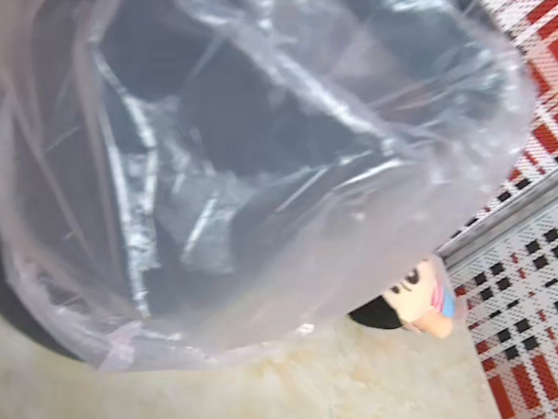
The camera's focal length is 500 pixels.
Question: If I'm looking through this camera, how far away is the point at <54, 148>?
A. 9.6 cm
B. 18.0 cm
Answer: B

Question: I'm trying to figure out if the point at <22, 84> or the point at <306, 306> is closer to the camera. Which?
A. the point at <22, 84>
B. the point at <306, 306>
Answer: A

Question: Tell me which of the point at <52, 93> and the point at <273, 372> sits nearer to the lens.
A. the point at <52, 93>
B. the point at <273, 372>
Answer: A

